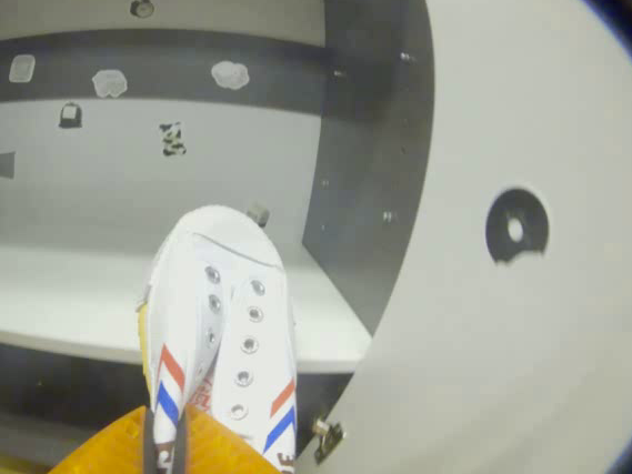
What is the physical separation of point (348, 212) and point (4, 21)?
55.7 cm

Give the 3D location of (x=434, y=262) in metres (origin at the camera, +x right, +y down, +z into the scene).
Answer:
(0.083, 0.017, 0.237)

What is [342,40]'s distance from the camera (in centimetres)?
40.2

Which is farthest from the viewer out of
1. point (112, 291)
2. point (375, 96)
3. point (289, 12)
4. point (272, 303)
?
point (289, 12)

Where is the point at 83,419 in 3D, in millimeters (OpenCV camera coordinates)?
(-248, 247, 300)

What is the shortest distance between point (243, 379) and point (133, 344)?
0.134 metres

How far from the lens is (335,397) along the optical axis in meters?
0.321

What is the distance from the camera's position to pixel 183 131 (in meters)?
0.433

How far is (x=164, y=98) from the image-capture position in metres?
0.409

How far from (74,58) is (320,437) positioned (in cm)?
60.0

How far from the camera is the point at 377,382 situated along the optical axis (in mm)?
270

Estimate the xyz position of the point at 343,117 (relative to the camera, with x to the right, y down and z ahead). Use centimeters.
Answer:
(4.4, -16.1, 42.0)

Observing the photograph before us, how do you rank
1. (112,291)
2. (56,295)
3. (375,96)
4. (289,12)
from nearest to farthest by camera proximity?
(56,295) < (112,291) < (375,96) < (289,12)

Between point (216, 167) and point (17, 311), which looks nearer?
point (17, 311)

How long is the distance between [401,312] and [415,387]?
64 mm

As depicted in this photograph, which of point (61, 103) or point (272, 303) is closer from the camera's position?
point (272, 303)

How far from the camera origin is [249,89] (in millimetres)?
441

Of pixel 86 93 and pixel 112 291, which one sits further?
pixel 86 93

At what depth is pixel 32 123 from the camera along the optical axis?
0.354 m

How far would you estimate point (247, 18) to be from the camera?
406 millimetres

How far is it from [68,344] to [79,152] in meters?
0.323

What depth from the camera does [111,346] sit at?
0.733 ft

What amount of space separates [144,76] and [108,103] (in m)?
0.066
